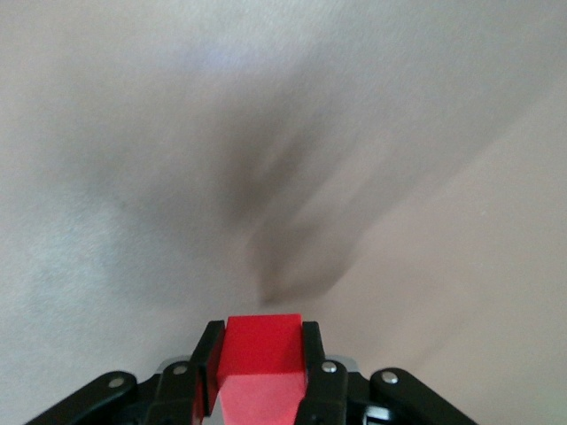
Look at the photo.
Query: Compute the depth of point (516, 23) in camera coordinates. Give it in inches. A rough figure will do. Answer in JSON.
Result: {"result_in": 6}
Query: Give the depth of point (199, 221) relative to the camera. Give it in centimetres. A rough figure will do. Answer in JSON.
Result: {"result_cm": 17}
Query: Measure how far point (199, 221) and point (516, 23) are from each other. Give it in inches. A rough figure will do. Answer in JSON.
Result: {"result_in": 7}
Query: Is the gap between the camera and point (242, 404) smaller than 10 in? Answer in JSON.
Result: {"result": true}
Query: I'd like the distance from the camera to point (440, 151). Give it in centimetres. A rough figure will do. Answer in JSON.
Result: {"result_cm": 18}
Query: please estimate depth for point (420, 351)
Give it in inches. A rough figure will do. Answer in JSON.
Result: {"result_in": 9}
